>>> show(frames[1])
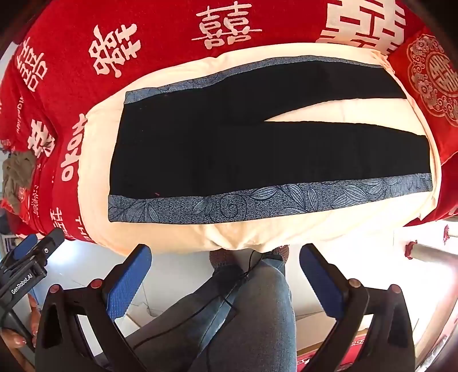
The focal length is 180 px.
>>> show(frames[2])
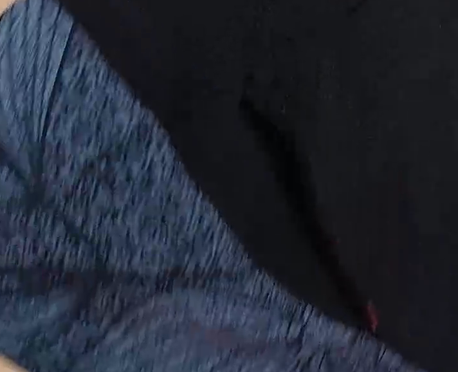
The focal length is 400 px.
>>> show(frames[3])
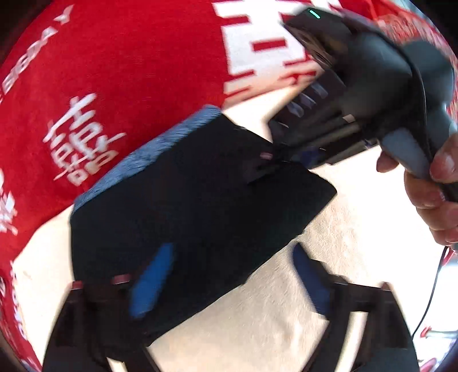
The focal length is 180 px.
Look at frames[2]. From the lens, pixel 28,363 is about 2.9 in away.
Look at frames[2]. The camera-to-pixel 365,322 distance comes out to 5.0 in.
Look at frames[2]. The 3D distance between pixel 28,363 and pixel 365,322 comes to 4.3 in.
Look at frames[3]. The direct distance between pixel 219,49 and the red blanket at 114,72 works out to 6.4 in.
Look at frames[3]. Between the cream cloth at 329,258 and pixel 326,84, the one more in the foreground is pixel 326,84.
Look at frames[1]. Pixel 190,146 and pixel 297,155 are 8.2 in apart.
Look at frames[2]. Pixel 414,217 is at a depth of 5.9 in.
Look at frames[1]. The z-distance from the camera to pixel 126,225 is 15.0 in.
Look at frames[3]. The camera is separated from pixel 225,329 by 7.1 in.
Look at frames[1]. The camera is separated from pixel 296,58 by 12.6 in.
